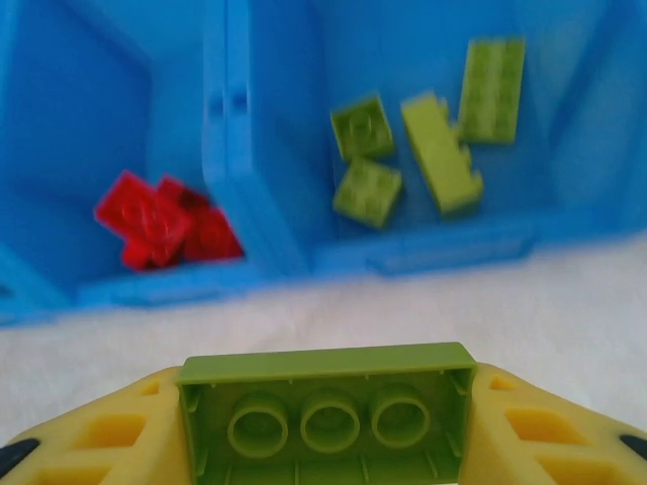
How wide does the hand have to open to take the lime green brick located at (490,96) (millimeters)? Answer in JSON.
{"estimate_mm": 32}
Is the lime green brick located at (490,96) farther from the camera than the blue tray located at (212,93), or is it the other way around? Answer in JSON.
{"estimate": "lime green brick"}
